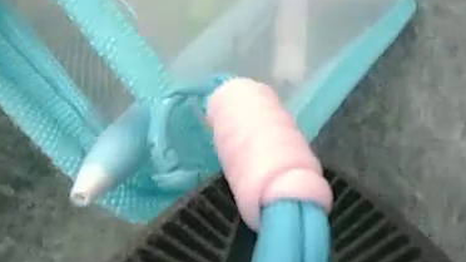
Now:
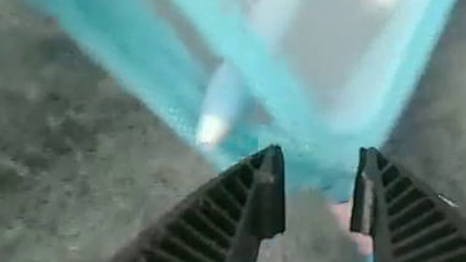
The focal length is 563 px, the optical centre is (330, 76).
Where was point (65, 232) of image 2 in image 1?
[49, 244]
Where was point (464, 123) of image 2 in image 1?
[390, 122]
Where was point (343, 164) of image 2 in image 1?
hidden
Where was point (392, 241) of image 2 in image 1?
on the gripper
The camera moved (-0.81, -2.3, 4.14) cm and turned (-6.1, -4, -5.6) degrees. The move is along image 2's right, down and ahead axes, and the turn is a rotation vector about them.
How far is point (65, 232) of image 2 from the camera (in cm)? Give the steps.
Same point in image 1: (49, 244)
Lens distortion: small
Corrected for the turn = (49, 244) rotated by (6.1, 4, 5.6) degrees = (91, 152)
Parallax in y = 152 - 232 = -80 px
Pixels from centre = 152 - 76 = 76 px
Depth = (focal length × move down - pixels from centre × move ahead) / parallax = (563 × (-2.3) - 76 × 4.14) / (-80) = (-1294.9 - 314.64) / (-80) = -1609.54 / (-80) = 20.1 cm
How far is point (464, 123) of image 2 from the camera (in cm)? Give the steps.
Same point in image 1: (390, 122)
Lens distortion: small
Corrected for the turn = (390, 122) rotated by (6.1, 4, 5.6) degrees = (428, 70)
Parallax in y = 70 - 123 = -53 px
Pixels from centre = 70 - 76 = -6 px
Depth = (focal length × move down - pixels from centre × move ahead) / parallax = (563 × (-2.3) - (-6) × 4.14) / (-53) = (-1294.9 - (-24.84)) / (-53) = -1270.06 / (-53) = 24.0 cm
